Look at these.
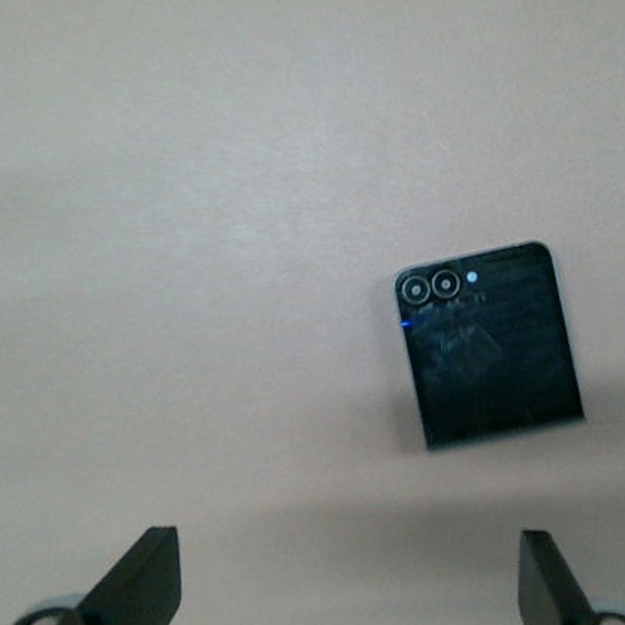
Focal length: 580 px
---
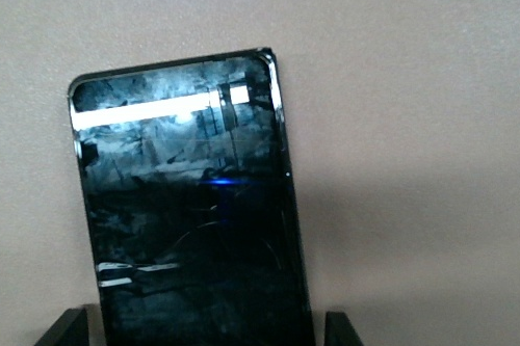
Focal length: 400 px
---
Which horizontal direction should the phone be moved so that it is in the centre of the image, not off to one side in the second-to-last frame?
Left.
